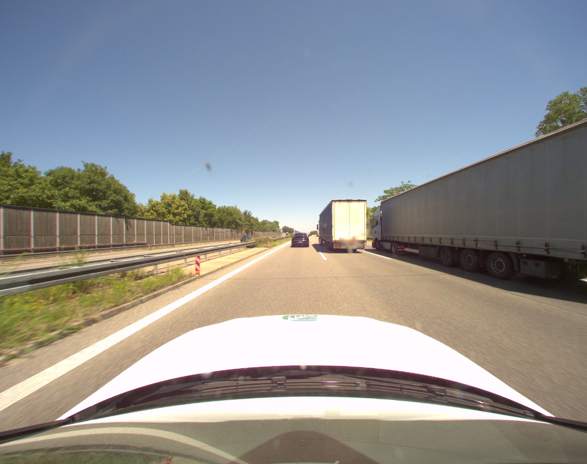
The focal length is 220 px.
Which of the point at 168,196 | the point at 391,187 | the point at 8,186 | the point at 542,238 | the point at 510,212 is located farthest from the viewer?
the point at 168,196

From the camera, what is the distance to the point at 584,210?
4779 millimetres

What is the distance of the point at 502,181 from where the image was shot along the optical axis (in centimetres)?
684

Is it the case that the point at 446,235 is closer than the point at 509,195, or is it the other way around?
the point at 509,195

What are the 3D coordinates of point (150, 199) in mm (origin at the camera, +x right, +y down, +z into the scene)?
(-28372, -6289, 44173)

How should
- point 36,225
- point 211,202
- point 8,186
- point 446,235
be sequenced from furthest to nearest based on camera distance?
point 211,202 > point 8,186 > point 36,225 > point 446,235

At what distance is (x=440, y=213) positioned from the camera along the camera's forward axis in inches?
395

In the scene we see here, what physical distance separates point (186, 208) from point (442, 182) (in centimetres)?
5014

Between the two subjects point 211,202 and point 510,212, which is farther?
point 211,202

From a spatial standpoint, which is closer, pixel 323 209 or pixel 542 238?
pixel 542 238

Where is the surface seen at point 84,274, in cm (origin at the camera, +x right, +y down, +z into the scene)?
(-478, 97, 514)

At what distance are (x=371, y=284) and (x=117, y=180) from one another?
39063mm

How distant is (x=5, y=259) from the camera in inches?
696

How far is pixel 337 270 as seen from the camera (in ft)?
28.6

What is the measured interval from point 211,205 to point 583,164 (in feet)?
206

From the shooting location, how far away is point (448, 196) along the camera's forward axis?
9478 millimetres

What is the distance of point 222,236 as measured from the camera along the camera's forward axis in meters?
68.0

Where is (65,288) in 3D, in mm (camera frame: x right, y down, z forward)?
(-5322, 1310, 5258)

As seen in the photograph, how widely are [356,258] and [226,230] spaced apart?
64.0 m

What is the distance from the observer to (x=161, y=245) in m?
36.4

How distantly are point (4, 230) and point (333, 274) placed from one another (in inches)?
1082

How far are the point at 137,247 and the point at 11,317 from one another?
110 ft

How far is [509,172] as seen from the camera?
21.7 feet
